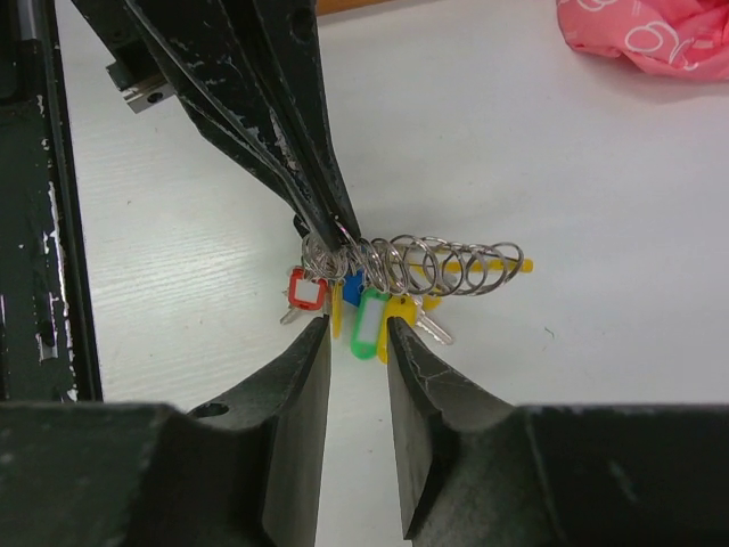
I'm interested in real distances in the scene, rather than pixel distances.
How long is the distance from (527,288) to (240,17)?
26.7 centimetres

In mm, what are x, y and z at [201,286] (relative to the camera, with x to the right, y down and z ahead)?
(-112, 8, 303)

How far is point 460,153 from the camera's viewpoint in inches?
13.40

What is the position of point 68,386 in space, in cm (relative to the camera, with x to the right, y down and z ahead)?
(-19.0, 7.2, 28.2)

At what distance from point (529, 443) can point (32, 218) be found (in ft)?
1.19

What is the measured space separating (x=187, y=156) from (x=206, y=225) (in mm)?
54

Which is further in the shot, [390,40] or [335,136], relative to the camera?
[390,40]

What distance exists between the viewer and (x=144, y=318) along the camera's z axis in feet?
0.97

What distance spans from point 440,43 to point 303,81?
274 millimetres

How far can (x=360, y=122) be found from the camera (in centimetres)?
33.9

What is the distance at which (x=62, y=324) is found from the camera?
0.29m

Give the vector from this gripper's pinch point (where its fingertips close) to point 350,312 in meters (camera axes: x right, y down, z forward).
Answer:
(-0.008, 0.009, 0.159)

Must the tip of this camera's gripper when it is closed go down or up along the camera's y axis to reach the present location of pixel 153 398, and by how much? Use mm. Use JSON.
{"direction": "down", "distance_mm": 63}

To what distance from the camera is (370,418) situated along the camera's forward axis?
29.5 cm

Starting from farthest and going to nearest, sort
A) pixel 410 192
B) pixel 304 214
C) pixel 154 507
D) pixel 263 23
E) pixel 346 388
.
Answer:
pixel 410 192 > pixel 346 388 > pixel 304 214 > pixel 263 23 > pixel 154 507

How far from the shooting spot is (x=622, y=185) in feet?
1.14

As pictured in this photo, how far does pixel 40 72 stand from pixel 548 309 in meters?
0.41

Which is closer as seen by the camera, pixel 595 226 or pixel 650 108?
pixel 595 226

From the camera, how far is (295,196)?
15.0 centimetres

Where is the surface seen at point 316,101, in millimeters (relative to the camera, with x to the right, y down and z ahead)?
(-15, -53, 137)

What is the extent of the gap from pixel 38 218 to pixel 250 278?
15.0cm

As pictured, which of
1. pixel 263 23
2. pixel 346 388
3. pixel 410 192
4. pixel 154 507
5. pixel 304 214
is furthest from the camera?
pixel 410 192

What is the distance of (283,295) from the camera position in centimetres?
30.7

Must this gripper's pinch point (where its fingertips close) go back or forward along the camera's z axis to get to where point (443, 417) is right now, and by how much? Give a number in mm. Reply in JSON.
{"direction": "back", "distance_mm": 80}

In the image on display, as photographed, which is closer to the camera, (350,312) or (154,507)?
(154,507)

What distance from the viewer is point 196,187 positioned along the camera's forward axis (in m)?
0.32

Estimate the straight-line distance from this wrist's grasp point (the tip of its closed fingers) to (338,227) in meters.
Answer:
0.04
